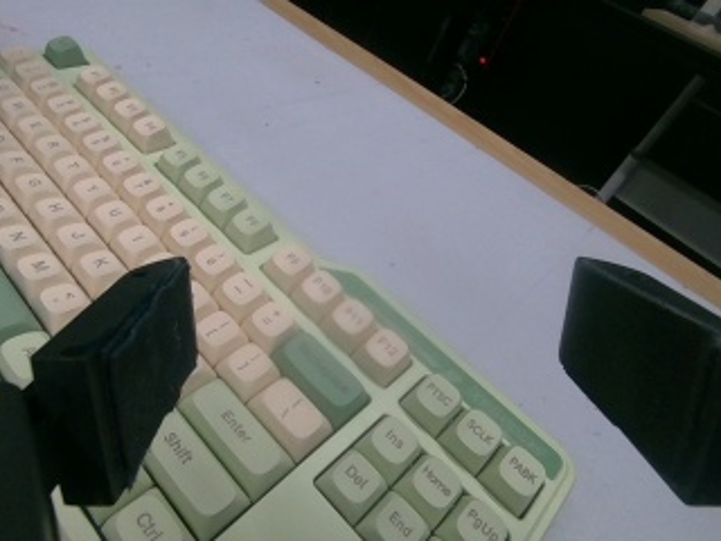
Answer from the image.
How long is the pale green key at (228, 427) at its longest point?
=> 4.0 centimetres end to end.
How wide is the pale green key at (228, 427) from the gripper's point of view?
=> Close to 1.5 centimetres.
